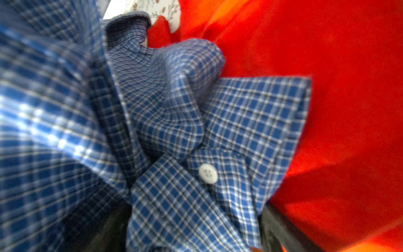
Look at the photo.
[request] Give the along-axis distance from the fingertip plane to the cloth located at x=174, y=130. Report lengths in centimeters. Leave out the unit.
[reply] 1.6
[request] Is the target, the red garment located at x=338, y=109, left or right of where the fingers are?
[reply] right
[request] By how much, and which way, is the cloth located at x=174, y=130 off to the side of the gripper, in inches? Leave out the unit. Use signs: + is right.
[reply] -0.4
